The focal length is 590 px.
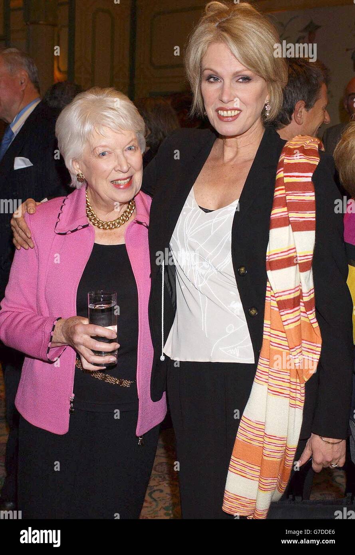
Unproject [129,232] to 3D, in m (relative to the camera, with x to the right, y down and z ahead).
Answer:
(-0.15, -0.14, 1.90)

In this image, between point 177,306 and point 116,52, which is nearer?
point 177,306

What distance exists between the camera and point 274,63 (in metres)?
1.70

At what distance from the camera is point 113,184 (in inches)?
73.5

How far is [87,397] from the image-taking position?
1848 millimetres

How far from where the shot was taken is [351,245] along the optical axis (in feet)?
5.41

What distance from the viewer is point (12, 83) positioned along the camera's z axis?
3568 millimetres

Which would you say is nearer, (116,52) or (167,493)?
(167,493)

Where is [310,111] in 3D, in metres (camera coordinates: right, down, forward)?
(0.61, -0.76, 2.68)

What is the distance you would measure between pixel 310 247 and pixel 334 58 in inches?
228

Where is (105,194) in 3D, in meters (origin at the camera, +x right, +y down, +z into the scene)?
(-0.23, -0.26, 1.87)

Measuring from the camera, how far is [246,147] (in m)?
1.80

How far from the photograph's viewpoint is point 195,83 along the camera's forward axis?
188 centimetres

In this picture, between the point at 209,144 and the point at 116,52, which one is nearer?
the point at 209,144

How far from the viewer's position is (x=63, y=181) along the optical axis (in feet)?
10.0

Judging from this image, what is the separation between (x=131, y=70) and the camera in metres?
8.40

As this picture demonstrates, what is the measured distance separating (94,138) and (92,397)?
0.81m

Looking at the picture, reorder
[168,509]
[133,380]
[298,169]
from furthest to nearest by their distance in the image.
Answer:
1. [168,509]
2. [133,380]
3. [298,169]

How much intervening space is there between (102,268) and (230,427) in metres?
0.63

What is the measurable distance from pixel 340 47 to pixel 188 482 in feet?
19.7

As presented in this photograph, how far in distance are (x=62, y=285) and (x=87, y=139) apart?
1.54ft

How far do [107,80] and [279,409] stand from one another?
7.57 meters

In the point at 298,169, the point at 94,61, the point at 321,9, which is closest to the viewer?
the point at 298,169
